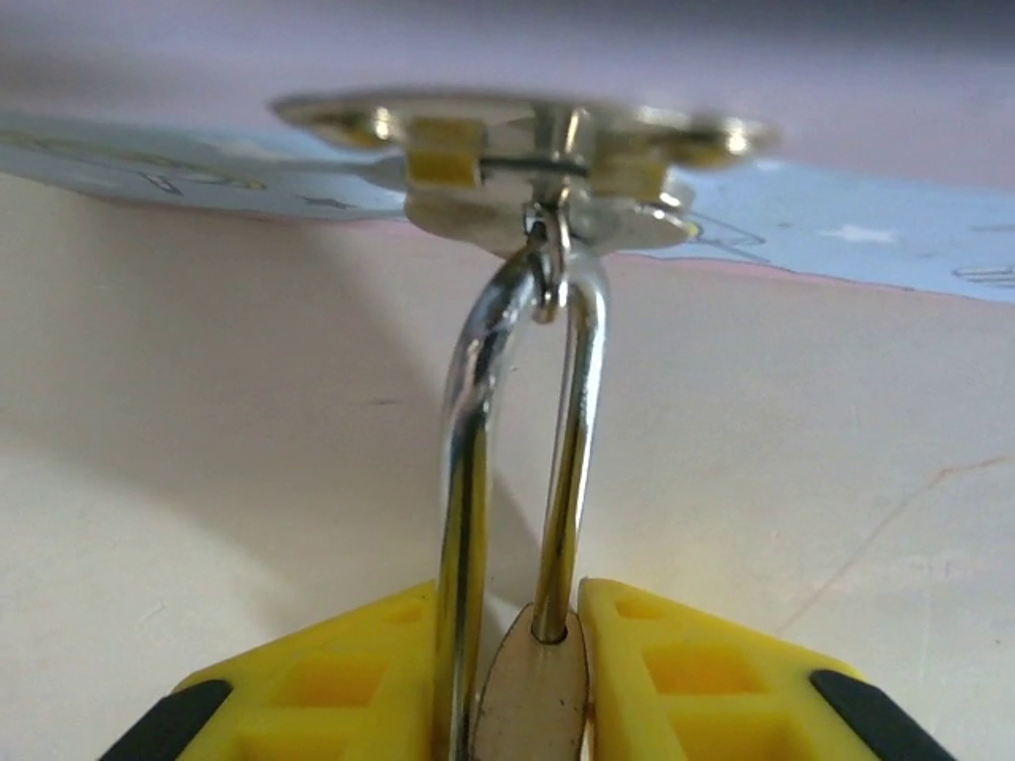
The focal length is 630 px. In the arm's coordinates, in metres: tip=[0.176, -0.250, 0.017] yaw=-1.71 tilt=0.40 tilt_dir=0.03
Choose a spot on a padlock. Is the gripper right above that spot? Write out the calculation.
Padlock: at (533, 701)
Where the gripper would land: (518, 611)
Gap right in the image ≈ 0.004 m
Gap up in the image ≈ -0.005 m
Image right, in the arm's axes = (cos(yaw), sin(yaw)) = (cos(-1.71), sin(-1.71)) = (-0.139, -0.990)
Image up, in the arm's axes = (-sin(yaw), cos(yaw)) = (0.990, -0.139)
Move = gap right × image right + gap up × image up = 0.004 × (-0.139, -0.990) + (-0.005) × (0.990, -0.139) = (-0.006, -0.003) m
Target = tip + move = (0.176, -0.250) + (-0.006, -0.003) = (0.170, -0.253) m
Distance to move = √((-0.006)² + (-0.003)²) = 0.007 m
Lined up (within 0.02 m)? 0.007 < 0.02, so yes
